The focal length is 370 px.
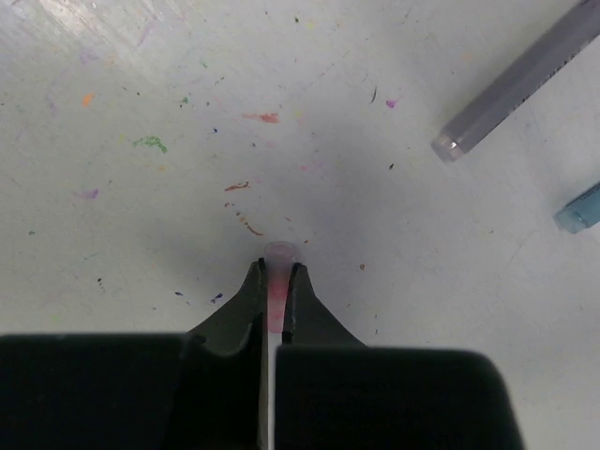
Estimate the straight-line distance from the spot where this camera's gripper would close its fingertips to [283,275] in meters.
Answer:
0.023

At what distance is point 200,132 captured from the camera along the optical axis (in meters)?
0.123

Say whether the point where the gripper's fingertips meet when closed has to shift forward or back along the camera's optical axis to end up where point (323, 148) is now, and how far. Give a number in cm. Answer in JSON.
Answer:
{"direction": "back", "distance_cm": 1.9}

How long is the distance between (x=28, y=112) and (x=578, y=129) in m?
0.192

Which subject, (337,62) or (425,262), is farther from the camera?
(425,262)

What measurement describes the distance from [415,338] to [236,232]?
10.5 cm

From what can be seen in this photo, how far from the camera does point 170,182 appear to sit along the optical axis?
13.0cm

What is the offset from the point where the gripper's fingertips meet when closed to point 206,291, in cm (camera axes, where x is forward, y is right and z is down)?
(0.5, -3.3, 0.9)

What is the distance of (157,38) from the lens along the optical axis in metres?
0.109

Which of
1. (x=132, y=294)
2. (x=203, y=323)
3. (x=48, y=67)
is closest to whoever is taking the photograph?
(x=203, y=323)

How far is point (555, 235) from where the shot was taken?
0.522ft

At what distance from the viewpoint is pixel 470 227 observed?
15.2 centimetres

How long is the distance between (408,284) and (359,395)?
141 millimetres

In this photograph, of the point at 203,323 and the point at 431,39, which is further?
the point at 431,39

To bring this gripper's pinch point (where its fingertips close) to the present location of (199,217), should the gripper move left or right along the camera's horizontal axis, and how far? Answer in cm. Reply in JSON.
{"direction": "left", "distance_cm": 3.1}

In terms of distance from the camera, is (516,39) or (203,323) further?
(516,39)

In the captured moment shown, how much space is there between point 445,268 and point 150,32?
14.3cm

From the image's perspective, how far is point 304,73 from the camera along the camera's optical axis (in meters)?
0.117

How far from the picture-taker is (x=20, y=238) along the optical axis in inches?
5.30

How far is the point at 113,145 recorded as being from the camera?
0.401 ft

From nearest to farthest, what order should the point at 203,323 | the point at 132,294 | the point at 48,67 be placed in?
1. the point at 203,323
2. the point at 48,67
3. the point at 132,294

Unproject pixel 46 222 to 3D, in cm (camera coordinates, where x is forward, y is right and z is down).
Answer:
(13.3, -9.2, -0.2)

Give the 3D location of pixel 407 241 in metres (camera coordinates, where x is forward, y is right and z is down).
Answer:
(0.153, 0.045, 0.006)

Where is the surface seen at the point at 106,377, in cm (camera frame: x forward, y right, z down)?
(3.1, -1.7, 1.3)

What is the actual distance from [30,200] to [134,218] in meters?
0.035

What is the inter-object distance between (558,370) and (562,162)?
132 millimetres

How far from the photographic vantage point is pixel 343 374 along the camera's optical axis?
3.2cm
